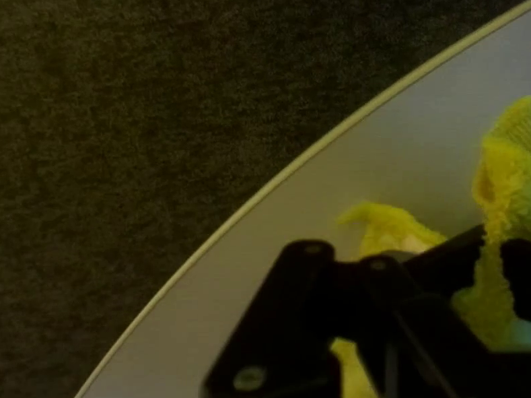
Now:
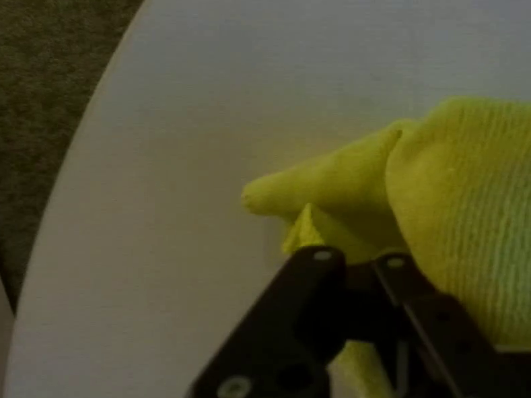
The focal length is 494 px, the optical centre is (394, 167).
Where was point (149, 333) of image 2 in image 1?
out of view
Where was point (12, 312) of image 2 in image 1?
out of view
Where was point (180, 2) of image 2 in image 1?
[179, 309]
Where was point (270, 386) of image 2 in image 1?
on the gripper
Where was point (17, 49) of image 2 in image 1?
out of view
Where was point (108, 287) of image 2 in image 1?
out of view
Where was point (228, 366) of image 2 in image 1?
on the gripper
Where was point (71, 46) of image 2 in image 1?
out of view
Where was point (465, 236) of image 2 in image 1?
out of view
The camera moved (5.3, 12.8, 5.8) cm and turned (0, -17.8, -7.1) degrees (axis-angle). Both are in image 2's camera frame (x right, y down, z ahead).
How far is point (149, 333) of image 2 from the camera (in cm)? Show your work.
In image 1: out of view, so can't triangulate
Depth ≈ 26.4 cm
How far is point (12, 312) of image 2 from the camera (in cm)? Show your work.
In image 1: out of view, so can't triangulate
Depth ≈ 150.7 cm
